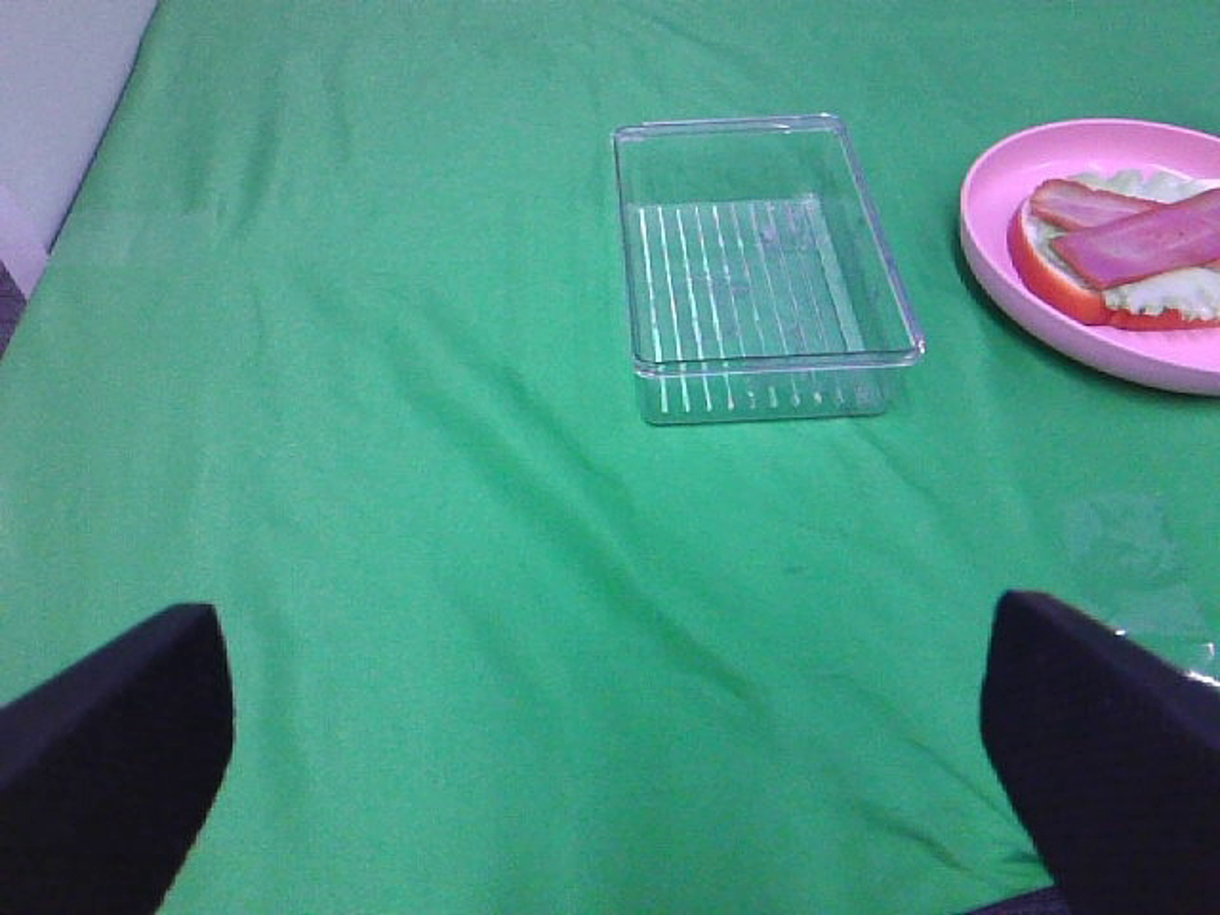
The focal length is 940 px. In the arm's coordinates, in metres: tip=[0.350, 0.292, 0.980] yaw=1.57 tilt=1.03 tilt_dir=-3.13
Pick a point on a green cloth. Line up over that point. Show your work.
Green cloth: at (574, 656)
Spot straight below the gripper: below the picture
Gap right in the picture ≈ -0.011 m
Gap up in the picture ≈ 0.111 m
Picture right, in the arm's axes = (cos(yaw), sin(yaw)) = (cos(1.57), sin(1.57)) = (0.001, 1.000)
Picture up, in the arm's axes = (-sin(yaw), cos(yaw)) = (-1.000, 0.001)
Move = gap right · picture right + gap up · picture up = -0.011 · (0.001, 1.000) + 0.111 · (-1.000, 0.001) = (-0.111, -0.011) m
New position = tip + move = (0.350, 0.292) + (-0.111, -0.011) = (0.239, 0.281) m
Length of the move = √((-0.111)² + (-0.011)²) = 0.112 m
Lined up before the move (within 0.02 m)? 0.112 ≥ 0.02, so no
